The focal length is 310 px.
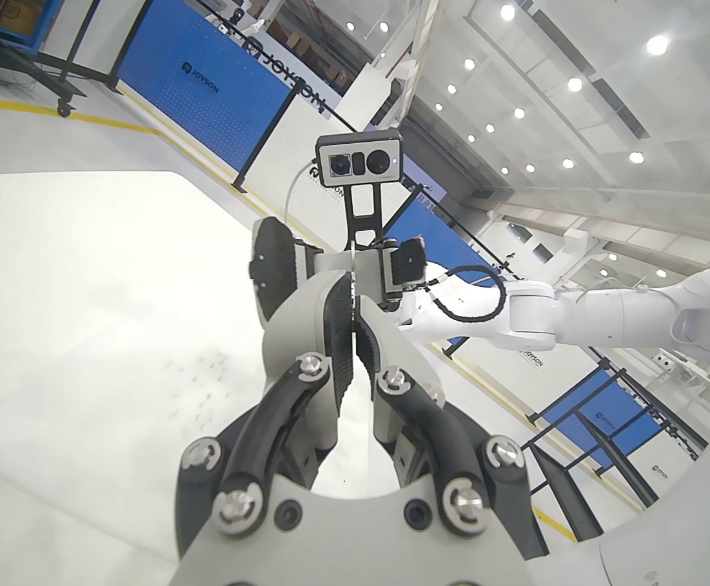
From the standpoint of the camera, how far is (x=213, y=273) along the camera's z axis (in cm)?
50.3

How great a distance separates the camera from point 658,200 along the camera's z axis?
394.4 cm

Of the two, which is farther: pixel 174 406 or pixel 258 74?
pixel 258 74

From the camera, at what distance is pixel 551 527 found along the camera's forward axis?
7.052 feet

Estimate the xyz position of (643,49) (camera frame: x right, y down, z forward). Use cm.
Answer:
(283.3, -241.1, 271.1)

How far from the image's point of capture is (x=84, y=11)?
7.099ft

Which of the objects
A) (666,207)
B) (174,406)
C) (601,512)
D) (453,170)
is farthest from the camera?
(453,170)

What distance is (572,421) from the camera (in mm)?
3720

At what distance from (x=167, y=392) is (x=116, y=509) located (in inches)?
4.31

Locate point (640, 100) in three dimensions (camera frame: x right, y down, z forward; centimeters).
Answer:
(324.4, -219.4, 321.4)

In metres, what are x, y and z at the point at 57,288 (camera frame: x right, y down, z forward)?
(-0.298, -0.005, 0.298)

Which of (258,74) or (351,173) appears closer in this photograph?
(351,173)

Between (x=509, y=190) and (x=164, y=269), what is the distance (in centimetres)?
682.5

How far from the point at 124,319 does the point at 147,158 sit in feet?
8.641

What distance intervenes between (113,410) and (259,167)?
3219 mm

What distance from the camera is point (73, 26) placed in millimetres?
2199

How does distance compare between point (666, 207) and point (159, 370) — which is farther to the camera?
point (666, 207)

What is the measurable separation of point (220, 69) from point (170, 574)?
11.683 feet

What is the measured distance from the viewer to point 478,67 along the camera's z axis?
4.702 meters

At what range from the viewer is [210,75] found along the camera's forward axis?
9.133ft

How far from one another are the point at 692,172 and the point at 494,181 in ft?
10.432

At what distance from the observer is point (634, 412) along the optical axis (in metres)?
3.438

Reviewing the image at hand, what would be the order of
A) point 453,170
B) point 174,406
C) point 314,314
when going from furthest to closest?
point 453,170 → point 174,406 → point 314,314
